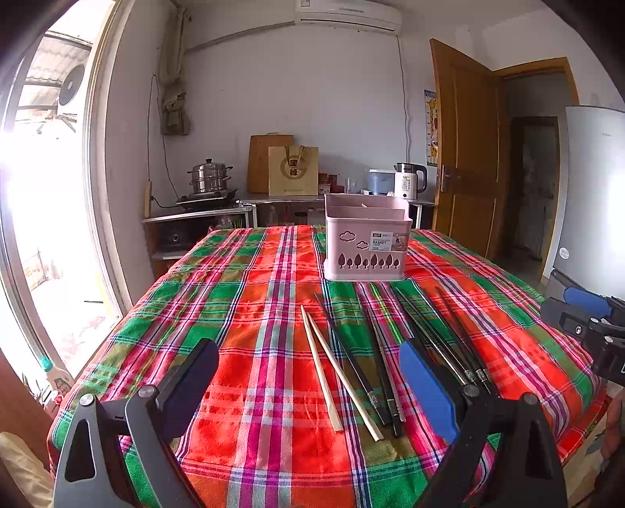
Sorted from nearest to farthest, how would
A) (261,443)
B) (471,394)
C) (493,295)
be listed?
(471,394)
(261,443)
(493,295)

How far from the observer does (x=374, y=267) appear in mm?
406

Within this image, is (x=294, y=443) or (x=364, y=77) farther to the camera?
(x=364, y=77)

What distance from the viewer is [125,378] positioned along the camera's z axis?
188 mm

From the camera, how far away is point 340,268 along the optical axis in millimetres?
407

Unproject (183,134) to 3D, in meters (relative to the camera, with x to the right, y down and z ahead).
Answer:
(-0.965, -1.057, 1.415)

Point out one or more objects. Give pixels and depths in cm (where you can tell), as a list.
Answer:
- fridge [593, 195]
- pink utensil basket [366, 242]: 38.7 cm
- plaid tablecloth [249, 312]: 32.1 cm
- large window [43, 195]
- paper bag [293, 170]: 139.0 cm
- steel steamer pot [209, 180]: 132.6 cm

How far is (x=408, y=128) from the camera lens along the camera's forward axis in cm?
152.5

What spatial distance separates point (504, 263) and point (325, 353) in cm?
317.5

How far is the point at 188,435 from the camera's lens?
0.145m

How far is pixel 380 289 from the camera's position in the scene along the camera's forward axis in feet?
1.243

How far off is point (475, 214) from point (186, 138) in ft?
7.370

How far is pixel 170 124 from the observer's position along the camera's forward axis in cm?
128.7

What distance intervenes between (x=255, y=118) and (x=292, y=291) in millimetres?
1633

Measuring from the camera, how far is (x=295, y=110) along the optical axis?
1457 millimetres

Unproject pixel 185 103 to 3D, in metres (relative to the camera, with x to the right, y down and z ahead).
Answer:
(-0.954, -1.308, 1.314)

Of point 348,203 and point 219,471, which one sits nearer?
point 219,471

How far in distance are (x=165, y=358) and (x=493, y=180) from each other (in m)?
2.096
